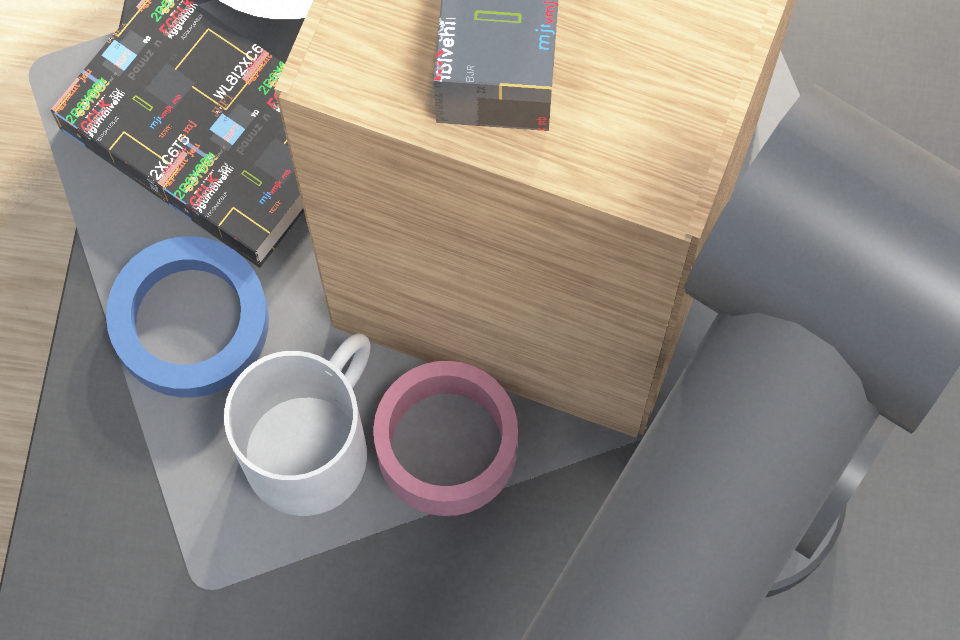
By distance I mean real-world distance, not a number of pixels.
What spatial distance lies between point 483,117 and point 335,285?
0.337m

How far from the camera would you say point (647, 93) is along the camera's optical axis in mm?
1118

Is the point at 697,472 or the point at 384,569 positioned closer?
the point at 697,472

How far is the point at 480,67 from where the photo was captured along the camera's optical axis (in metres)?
1.061

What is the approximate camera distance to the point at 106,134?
4.992 feet

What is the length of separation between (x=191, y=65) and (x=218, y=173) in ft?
0.277

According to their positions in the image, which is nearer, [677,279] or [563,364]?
[677,279]

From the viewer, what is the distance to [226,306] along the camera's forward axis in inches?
59.93

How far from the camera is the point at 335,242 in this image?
1.322m

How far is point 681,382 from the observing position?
929 millimetres

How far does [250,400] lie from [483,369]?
15.9 cm

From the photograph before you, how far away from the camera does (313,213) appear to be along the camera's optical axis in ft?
4.211

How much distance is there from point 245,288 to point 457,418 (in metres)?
0.172

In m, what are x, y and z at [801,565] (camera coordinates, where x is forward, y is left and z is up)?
(1.432, -0.212, -0.162)

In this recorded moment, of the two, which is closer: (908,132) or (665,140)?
(665,140)

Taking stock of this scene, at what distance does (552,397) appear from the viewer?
4.840ft

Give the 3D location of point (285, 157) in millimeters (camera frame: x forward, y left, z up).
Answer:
(1516, 136, 113)

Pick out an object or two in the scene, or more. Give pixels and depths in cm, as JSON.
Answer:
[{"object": "book", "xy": [191, 122], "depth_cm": 152.4}]
